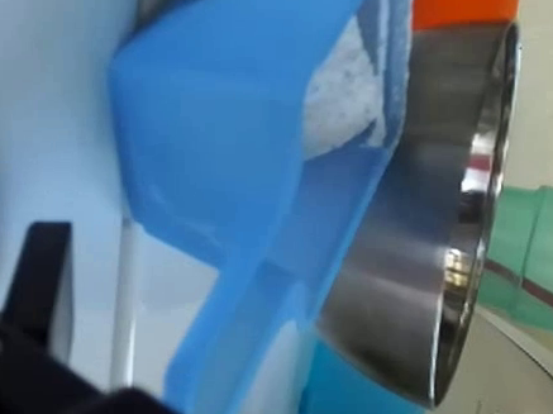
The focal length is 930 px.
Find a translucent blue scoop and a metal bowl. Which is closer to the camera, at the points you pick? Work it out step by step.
Translucent blue scoop: at (254, 209), depth ≈ 16.4 cm
Metal bowl: at (395, 317), depth ≈ 24.8 cm
Comparison: 16.4 < 24.8
Answer: translucent blue scoop
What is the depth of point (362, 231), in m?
0.251
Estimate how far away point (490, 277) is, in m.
0.536
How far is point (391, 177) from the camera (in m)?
0.245
